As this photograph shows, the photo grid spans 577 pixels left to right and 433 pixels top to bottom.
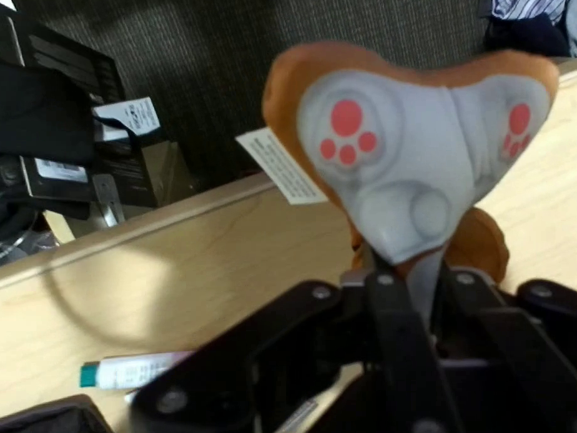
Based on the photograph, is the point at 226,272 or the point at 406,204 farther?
the point at 226,272

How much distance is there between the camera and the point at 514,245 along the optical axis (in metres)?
0.288

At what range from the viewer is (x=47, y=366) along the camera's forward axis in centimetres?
25.6

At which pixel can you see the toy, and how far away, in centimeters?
(397,154), 12.3 centimeters

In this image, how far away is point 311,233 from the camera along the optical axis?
0.259 metres

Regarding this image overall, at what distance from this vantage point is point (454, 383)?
0.089 metres

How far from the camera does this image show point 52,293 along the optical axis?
0.243 m

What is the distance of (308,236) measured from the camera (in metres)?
0.259

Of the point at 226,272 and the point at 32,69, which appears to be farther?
the point at 32,69

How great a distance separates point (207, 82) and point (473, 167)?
3.017 feet

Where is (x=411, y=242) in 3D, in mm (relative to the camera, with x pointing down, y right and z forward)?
(8, 36, 131)

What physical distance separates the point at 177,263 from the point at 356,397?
0.178m

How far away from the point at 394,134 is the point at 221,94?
918mm

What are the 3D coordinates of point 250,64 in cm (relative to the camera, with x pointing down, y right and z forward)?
(-32.4, -7.9, 98.1)

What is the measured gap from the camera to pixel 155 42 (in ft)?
3.064

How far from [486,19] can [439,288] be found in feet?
3.499

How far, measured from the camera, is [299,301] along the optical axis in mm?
116

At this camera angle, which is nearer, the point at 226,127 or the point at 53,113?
the point at 53,113
